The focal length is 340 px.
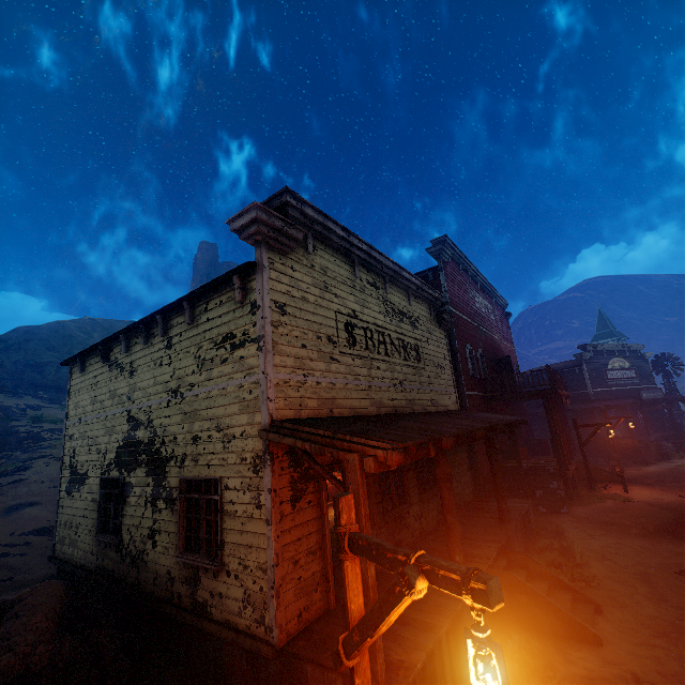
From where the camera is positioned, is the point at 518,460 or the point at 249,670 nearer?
the point at 249,670

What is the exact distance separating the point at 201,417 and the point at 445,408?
878 cm

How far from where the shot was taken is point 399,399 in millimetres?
9812

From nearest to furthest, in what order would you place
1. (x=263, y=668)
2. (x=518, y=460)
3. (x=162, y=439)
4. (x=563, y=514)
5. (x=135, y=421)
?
(x=263, y=668)
(x=162, y=439)
(x=135, y=421)
(x=518, y=460)
(x=563, y=514)

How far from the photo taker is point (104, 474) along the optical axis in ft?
30.3

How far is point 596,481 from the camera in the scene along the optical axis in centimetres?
1778

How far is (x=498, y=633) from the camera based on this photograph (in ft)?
20.7

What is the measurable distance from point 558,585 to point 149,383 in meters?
10.2

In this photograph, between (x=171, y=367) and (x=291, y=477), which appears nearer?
(x=291, y=477)

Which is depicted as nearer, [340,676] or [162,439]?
[340,676]

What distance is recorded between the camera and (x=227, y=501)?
6.11m

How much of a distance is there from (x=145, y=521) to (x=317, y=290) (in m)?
6.48

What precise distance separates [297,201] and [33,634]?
883cm

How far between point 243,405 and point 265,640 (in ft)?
11.7

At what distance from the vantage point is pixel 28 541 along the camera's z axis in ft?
46.6

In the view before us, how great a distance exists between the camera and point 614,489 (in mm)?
16047

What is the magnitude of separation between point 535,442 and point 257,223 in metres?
24.0

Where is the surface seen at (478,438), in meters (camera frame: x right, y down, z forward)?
(2.97, 2.08, 7.45)

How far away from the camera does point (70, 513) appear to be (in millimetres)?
10258

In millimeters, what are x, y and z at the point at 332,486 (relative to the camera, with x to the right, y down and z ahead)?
(-423, 5983, 14234)

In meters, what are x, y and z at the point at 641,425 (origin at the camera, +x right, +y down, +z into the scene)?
(25.79, 7.15, 29.53)

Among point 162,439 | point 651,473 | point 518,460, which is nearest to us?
point 162,439

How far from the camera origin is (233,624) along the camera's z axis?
5.60 m
